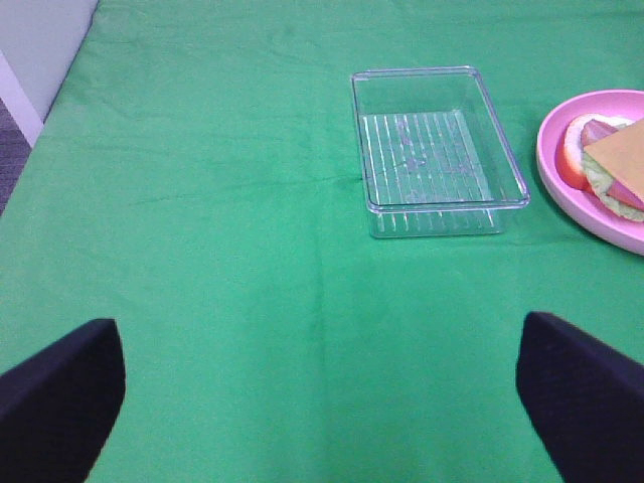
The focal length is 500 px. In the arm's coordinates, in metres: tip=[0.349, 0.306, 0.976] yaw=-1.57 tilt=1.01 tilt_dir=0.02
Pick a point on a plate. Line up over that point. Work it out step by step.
Plate: at (622, 231)
Spot straight below the gripper: below the picture
Error right in the picture: about 0.249 m
Error up in the picture: about 0.195 m
Picture right, in the arm's axes = (cos(yaw), sin(yaw)) = (cos(-1.57), sin(-1.57)) = (0.001, -1.000)
Picture up, in the arm's axes = (-sin(yaw), cos(yaw)) = (1.000, 0.001)
Move = error right * picture right + error up * picture up = 0.249 * (0.001, -1.000) + 0.195 * (1.000, 0.001) = (0.195, -0.249) m
New position = tip + move = (0.349, 0.306) + (0.195, -0.249) = (0.544, 0.057) m
Length of the move = sqrt(0.195^2 + (-0.249)^2) = 0.316 m
Already lined up (within 0.02 m)? 0.316 >= 0.02, so no
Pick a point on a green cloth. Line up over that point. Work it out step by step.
Green cloth: at (186, 205)
Spot straight below the gripper: below the picture
Error right in the picture: about -0.127 m
Error up in the picture: about 0.248 m
Picture right, in the arm's axes = (cos(yaw), sin(yaw)) = (cos(-1.57), sin(-1.57)) = (0.001, -1.000)
Picture up, in the arm's axes = (-sin(yaw), cos(yaw)) = (1.000, 0.001)
Move = error right * picture right + error up * picture up = -0.127 * (0.001, -1.000) + 0.248 * (1.000, 0.001) = (0.248, 0.127) m
New position = tip + move = (0.349, 0.306) + (0.248, 0.127) = (0.597, 0.433) m
Length of the move = sqrt(0.248^2 + 0.127^2) = 0.279 m
Already lined up (within 0.02 m)? 0.279 >= 0.02, so no
